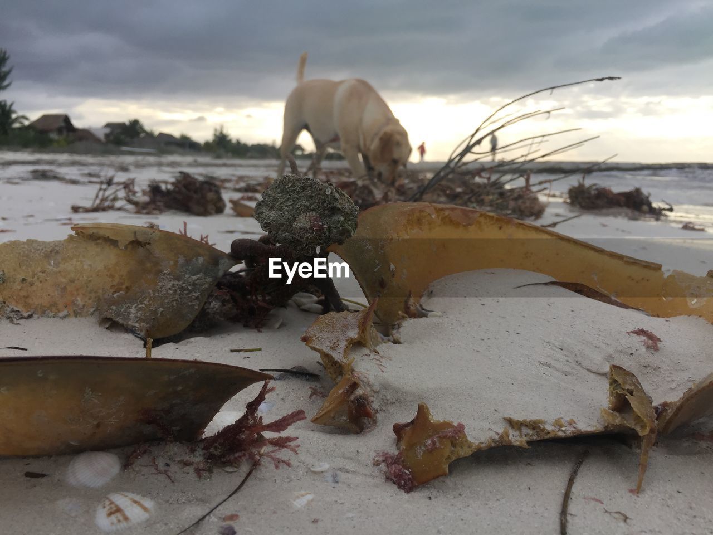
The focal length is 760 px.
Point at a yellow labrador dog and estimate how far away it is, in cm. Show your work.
Location: (346, 125)
Edges: (289, 96), (407, 157)
Size in the image = √((407 − 289)² + (157 − 96)²) = 133 px
True size ≈ 75.0 cm
Distance = focal length × true size / size in the image = 760 × 75.0 / 133 = 428.6 cm
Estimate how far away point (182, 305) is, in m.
1.122
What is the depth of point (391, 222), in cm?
112.4
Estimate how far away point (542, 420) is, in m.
0.850
